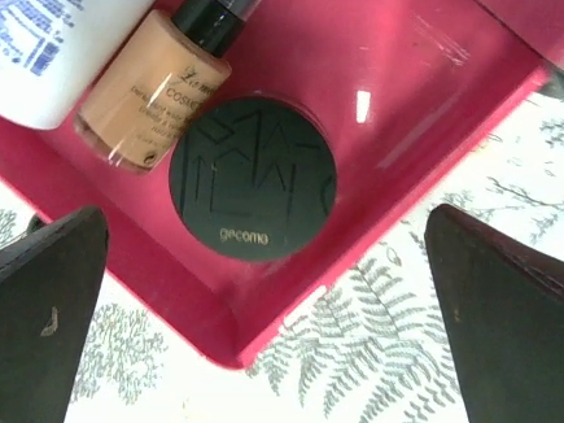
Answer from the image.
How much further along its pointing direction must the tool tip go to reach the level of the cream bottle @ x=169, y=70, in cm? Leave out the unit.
6.1
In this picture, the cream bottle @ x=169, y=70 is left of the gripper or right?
left
